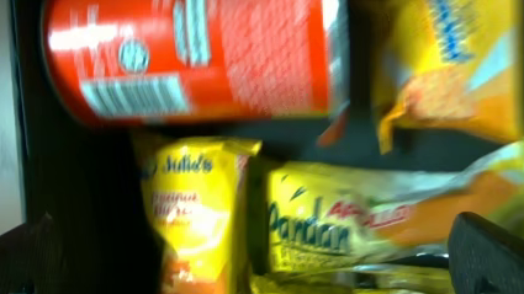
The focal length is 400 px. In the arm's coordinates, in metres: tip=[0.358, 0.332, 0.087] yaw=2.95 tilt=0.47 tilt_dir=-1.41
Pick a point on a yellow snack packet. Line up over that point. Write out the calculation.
Yellow snack packet: pixel (338, 217)
Going straight down, the gripper lands at: (277, 186)
Gap right in the picture ~ 0.023 m
Gap up in the picture ~ -0.009 m
Picture right, in the arm's axes = (cos(yaw), sin(yaw)) = (cos(2.95), sin(2.95)) = (-0.982, 0.190)
Picture up, in the arm's axes = (-sin(yaw), cos(yaw)) = (-0.190, -0.982)
Move = gap right * picture right + gap up * picture up = 0.023 * (-0.982, 0.190) + (-0.009) * (-0.190, -0.982) = (-0.021, 0.013) m
New position = tip + move = (0.358, 0.332) + (-0.021, 0.013) = (0.337, 0.345) m
Distance to move = sqrt((-0.021)**2 + 0.013**2) = 0.025 m
Lined up to begin with (within 0.02 m)? 0.025 >= 0.02, so no
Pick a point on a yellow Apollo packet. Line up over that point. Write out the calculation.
Yellow Apollo packet: pixel (446, 52)
Going straight down, the gripper lands at: (277, 186)
Gap right in the picture ~ 0.061 m
Gap up in the picture ~ 0.053 m
Picture right, in the arm's axes = (cos(yaw), sin(yaw)) = (cos(2.95), sin(2.95)) = (-0.982, 0.190)
Picture up, in the arm's axes = (-sin(yaw), cos(yaw)) = (-0.190, -0.982)
Move = gap right * picture right + gap up * picture up = 0.061 * (-0.982, 0.190) + 0.053 * (-0.190, -0.982) = (-0.070, -0.040) m
New position = tip + move = (0.358, 0.332) + (-0.070, -0.040) = (0.288, 0.292) m
Distance to move = sqrt((-0.070)**2 + (-0.040)**2) = 0.081 m
Lined up to begin with (within 0.02 m)? 0.081 >= 0.02, so no
